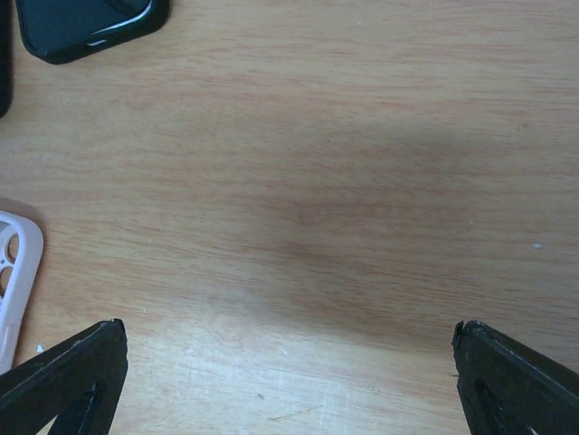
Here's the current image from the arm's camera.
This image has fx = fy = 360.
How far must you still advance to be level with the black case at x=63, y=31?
About 0.115 meters

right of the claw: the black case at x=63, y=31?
No

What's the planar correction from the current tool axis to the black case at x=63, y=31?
0.107 meters left, 0.078 meters up

